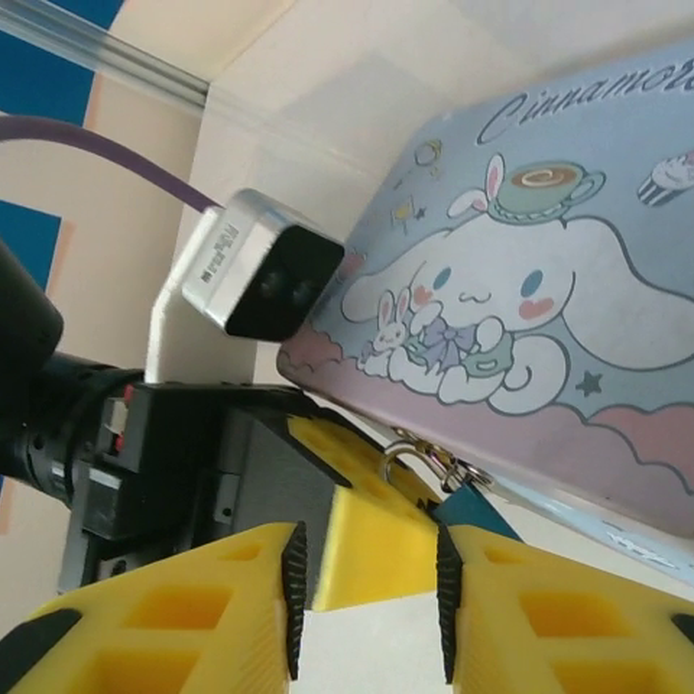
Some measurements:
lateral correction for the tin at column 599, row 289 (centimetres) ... 5.4 right
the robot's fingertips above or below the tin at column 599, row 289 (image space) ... below
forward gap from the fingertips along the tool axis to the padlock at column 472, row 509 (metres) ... 0.056
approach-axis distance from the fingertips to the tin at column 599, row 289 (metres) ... 0.058
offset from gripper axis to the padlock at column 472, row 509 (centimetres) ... 2.9 right, 4.2 down
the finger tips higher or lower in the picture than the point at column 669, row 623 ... higher
